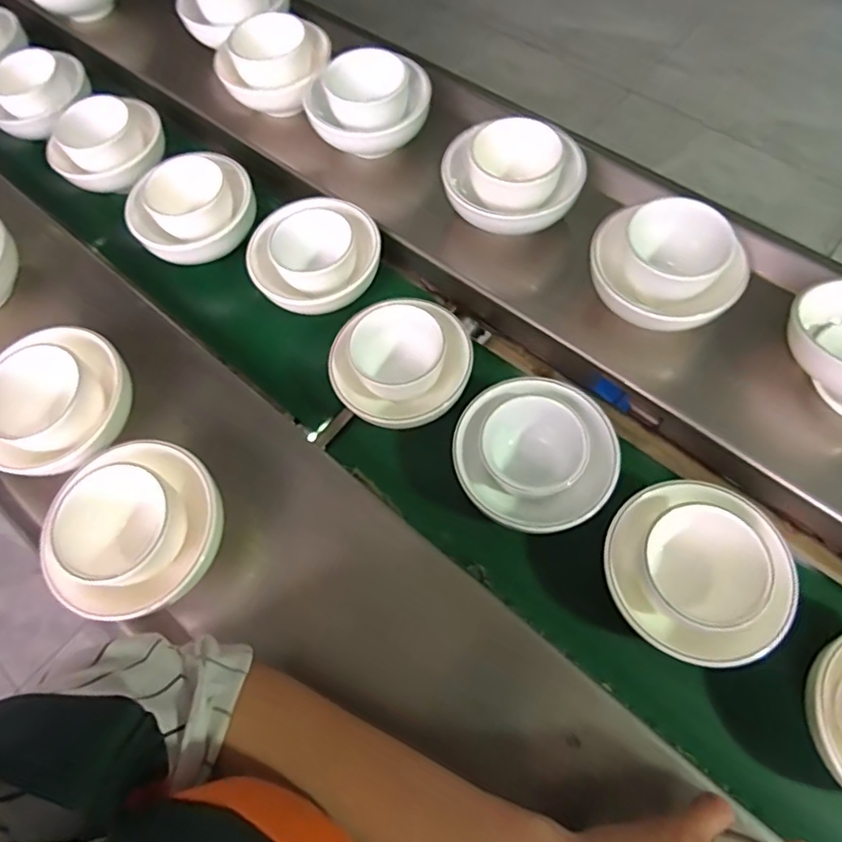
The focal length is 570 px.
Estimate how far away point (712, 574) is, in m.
0.373
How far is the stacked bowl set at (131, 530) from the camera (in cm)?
39.7
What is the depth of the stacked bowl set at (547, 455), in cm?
43.2
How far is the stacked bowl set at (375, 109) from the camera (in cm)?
56.6
